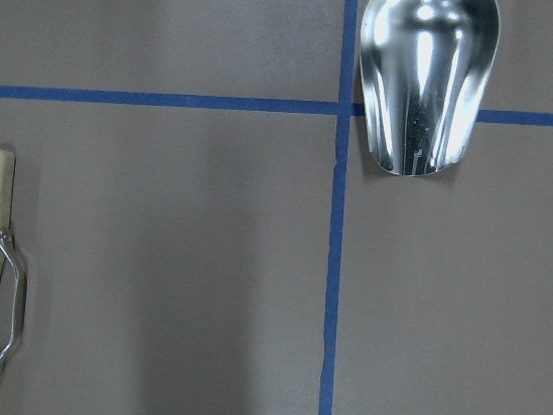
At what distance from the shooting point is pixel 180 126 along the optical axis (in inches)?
14.63

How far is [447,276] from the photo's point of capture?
1.170 ft

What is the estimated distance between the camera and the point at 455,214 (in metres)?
0.359

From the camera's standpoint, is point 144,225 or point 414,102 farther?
point 144,225

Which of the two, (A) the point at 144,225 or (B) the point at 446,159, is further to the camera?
(A) the point at 144,225

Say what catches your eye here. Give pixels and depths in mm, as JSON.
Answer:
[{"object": "metal scoop", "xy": [427, 66], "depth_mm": 335}]

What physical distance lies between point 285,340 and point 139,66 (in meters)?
0.246

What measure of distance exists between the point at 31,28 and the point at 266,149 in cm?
21.6

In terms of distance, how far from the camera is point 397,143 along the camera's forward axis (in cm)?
34.5

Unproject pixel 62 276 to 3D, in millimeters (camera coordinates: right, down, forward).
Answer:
(-169, 55, 369)

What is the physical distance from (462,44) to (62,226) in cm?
33.0

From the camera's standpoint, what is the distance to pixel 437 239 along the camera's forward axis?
14.11 inches

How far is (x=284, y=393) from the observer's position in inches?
14.06

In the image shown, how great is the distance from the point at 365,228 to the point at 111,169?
0.206 m

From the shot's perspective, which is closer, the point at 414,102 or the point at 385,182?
the point at 414,102

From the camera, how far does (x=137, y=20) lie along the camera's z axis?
1.239 ft

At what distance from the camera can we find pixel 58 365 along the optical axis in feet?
1.197

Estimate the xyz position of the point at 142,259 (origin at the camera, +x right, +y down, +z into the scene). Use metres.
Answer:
(-0.106, 0.041, 0.367)
